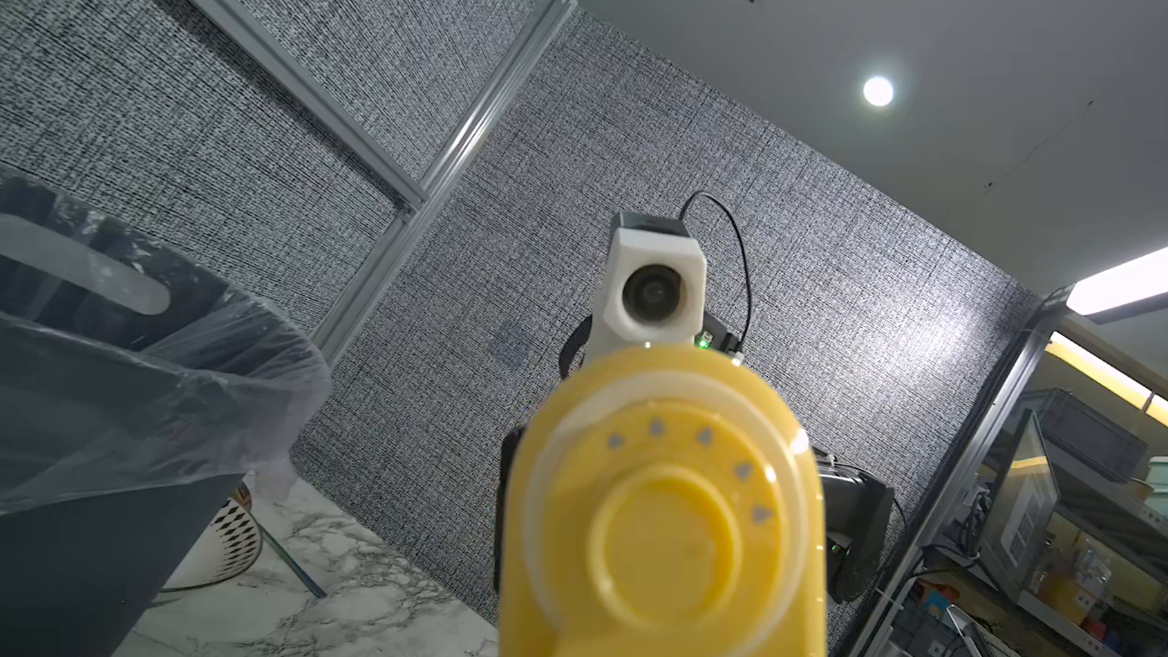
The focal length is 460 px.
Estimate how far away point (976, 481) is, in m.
0.735
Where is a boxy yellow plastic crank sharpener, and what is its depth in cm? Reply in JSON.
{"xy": [669, 532], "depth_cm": 6.1}
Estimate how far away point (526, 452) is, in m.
0.070
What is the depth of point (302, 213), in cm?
65.2
